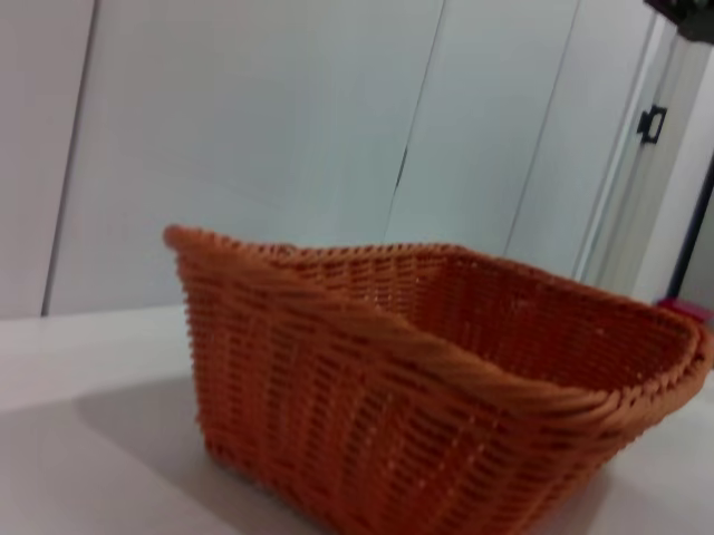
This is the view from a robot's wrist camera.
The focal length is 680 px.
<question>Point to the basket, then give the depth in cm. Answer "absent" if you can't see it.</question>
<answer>x=446, y=380, 21.0 cm</answer>
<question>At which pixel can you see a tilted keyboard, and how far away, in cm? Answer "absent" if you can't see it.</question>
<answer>absent</answer>
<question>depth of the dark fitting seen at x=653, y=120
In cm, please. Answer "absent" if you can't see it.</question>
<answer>245.7 cm</answer>
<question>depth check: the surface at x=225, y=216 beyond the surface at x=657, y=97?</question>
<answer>no</answer>
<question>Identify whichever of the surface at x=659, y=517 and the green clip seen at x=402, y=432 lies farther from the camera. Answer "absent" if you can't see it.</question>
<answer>absent</answer>
